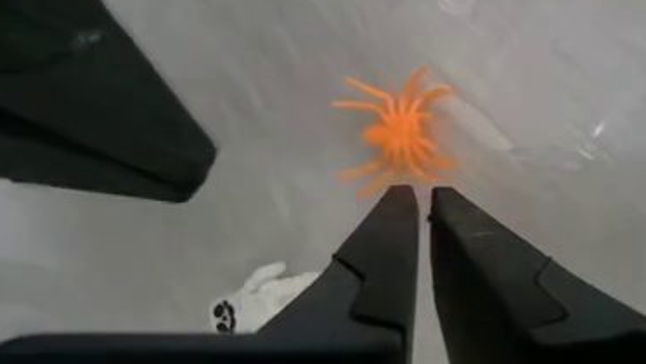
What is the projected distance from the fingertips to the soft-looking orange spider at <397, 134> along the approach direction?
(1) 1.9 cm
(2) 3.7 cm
2
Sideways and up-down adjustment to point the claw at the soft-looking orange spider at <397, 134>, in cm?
Left: 0.6 cm, up: 0.3 cm.
